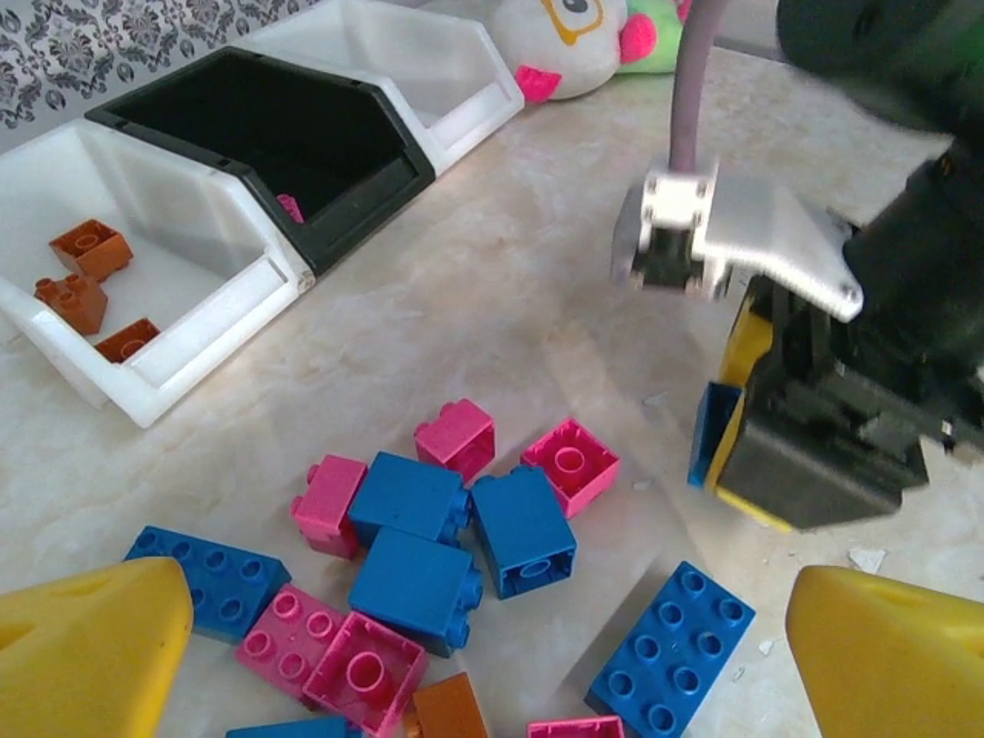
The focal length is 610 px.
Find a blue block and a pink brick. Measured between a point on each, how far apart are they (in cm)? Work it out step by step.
Blue block: pixel (654, 683), depth ≈ 20.9 cm
Pink brick: pixel (578, 465), depth ≈ 27.2 cm
Gap across the image ≈ 6.9 cm
Depth gap = 27.2 − 20.9 = 6.3 cm
Total distance = √(gap across the image² + depth gap²) = √(6.9² + 6.3²) = 9.3 cm
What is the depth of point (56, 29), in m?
0.45
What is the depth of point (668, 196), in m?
0.18
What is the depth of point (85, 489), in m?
0.29
